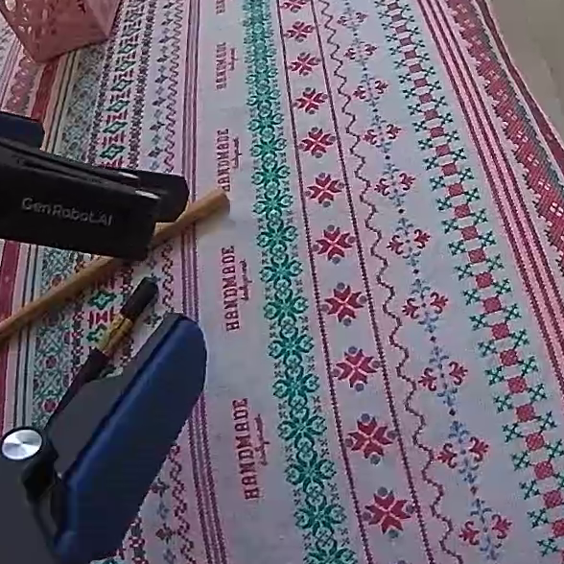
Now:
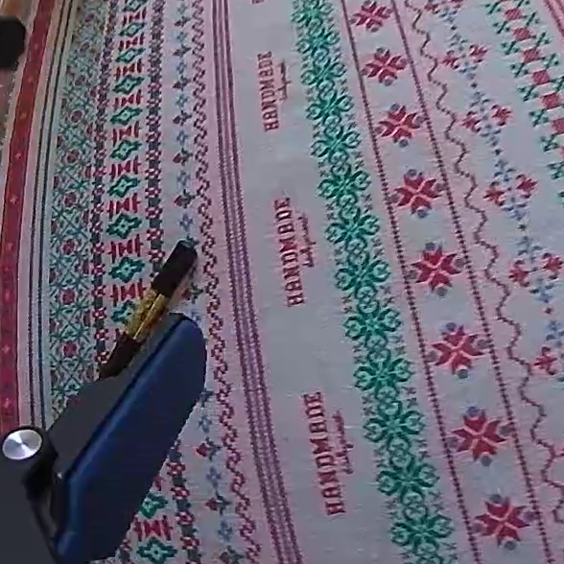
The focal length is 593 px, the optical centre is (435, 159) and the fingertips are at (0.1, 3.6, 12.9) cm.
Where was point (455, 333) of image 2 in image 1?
[355, 355]
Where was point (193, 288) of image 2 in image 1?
[153, 315]
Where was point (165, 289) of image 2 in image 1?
[131, 315]
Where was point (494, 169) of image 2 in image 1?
[397, 225]
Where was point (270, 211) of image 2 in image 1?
[217, 256]
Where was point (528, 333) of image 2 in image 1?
[414, 356]
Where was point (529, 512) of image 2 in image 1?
[411, 506]
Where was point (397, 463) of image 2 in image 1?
[302, 458]
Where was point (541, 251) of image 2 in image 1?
[430, 291]
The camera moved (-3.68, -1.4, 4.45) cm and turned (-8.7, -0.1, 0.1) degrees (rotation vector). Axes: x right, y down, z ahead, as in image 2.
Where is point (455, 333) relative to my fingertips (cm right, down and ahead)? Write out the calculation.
In image 1: (355, 355)
Lens distortion: small
Without the rotation = (355, 355) rotated by (8.7, 0.1, -0.1) degrees = (359, 259)
Disparity in x = 359 - 455 = -96 px
Pixels from centre = 359 - 435 = -76 px
Depth = (focal length * move right - pixels from centre * move ahead) / disparity = (593 * (-3.68) - (-76) * 4.45) / (-96) = (-2182.24 - (-338.2)) / (-96) = -1844.04 / (-96) = 19.2 cm
Right of the camera: about 0.7 cm
Down from the camera: about 5.8 cm
From the fingertips = (right, down, depth) - fingertips = (0.7, 5.8, 19.2) - (0.1, 3.6, 12.9) = (0.6, 2.2, 6.3) cm
Is that point where the fingertips would close? no
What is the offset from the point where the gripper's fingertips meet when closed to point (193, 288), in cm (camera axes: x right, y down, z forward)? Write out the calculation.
In image 1: (153, 315)
Lens distortion: too large to triangulate
Estimated depth: about 20.1 cm
Right of the camera: about -8.9 cm
Down from the camera: about 4.7 cm
From the fingertips = (right, down, depth) - fingertips = (-8.9, 4.7, 20.1) - (0.1, 3.6, 12.9) = (-9.0, 1.1, 7.2) cm
Is that point where the fingertips would close? no
